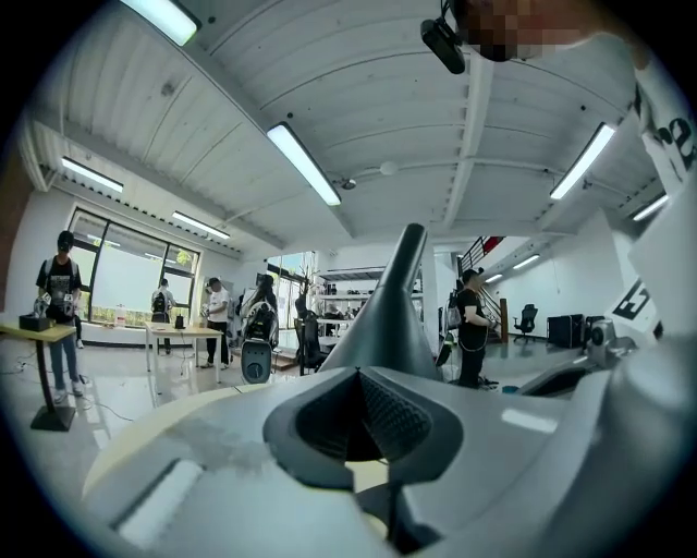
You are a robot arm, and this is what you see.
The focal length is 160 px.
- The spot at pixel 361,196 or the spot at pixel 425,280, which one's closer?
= spot at pixel 361,196
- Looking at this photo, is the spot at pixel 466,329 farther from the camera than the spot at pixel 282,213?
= No
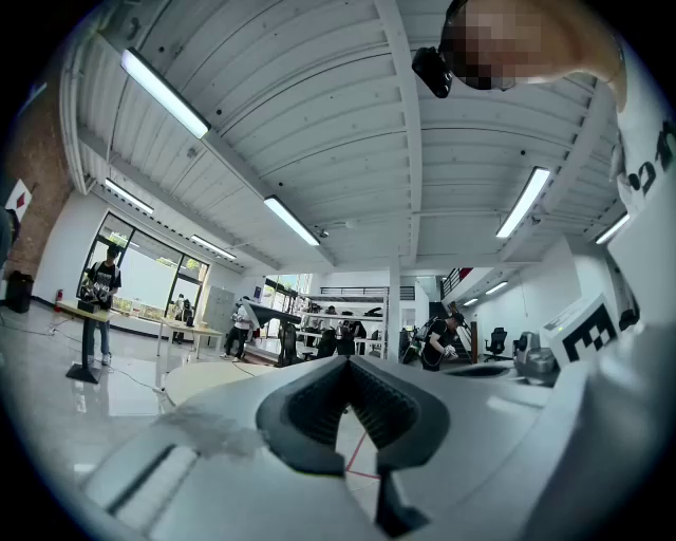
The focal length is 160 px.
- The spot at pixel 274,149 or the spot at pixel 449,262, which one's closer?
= spot at pixel 274,149
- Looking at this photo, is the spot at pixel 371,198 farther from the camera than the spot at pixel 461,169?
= Yes
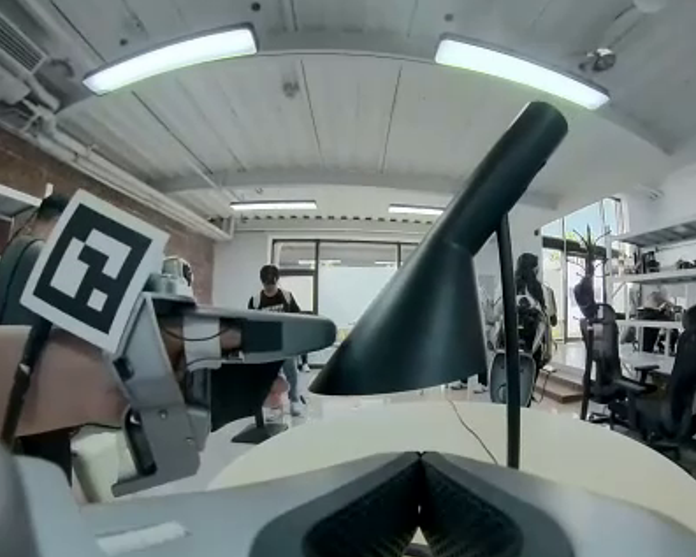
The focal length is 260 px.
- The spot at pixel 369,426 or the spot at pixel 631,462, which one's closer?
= spot at pixel 631,462
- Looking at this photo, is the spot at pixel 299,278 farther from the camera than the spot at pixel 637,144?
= Yes
